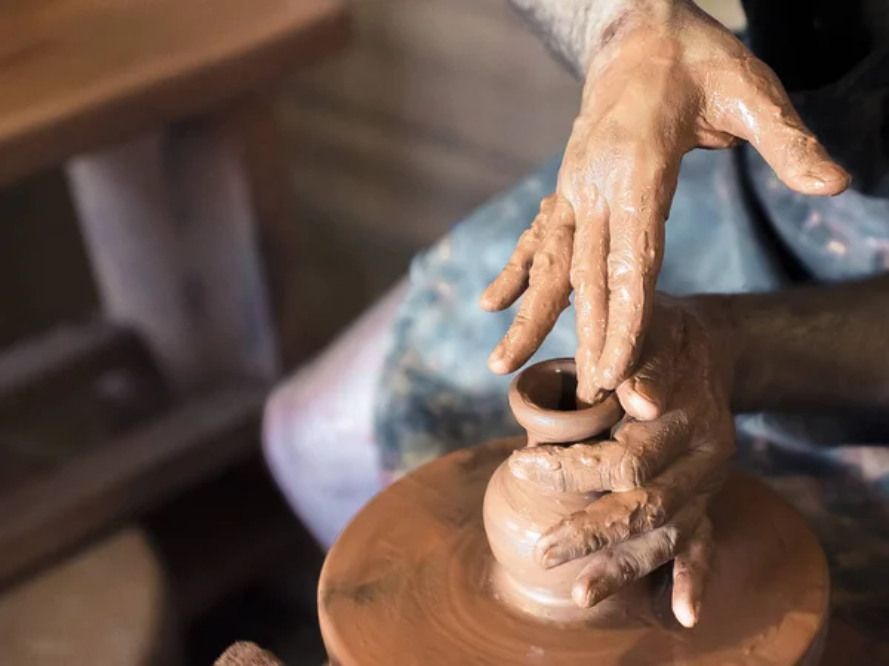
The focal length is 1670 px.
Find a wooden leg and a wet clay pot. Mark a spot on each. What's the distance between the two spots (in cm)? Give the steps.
Wooden leg: pixel (191, 241), depth ≈ 123.1 cm
Wet clay pot: pixel (540, 503), depth ≈ 67.2 cm
Gap in the image plane ≈ 26.2 cm
Depth gap = 123.1 - 67.2 = 55.9 cm
Total distance = √(gap in the image plane² + depth gap²) = √(26.2² + 55.9²) = 61.7 cm
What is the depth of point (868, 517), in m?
0.796
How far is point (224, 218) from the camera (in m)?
1.210
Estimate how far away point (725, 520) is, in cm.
71.9
